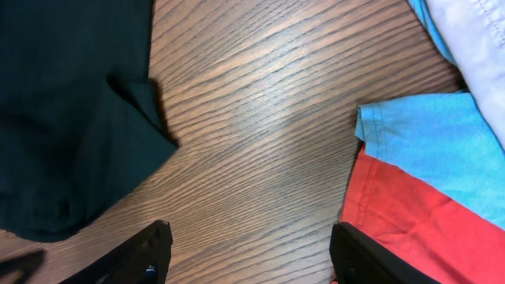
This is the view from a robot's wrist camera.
1. Which is the shorter reach from the fingertips, the blue cloth at (424,132) or the black fabric at (84,145)?
blue cloth
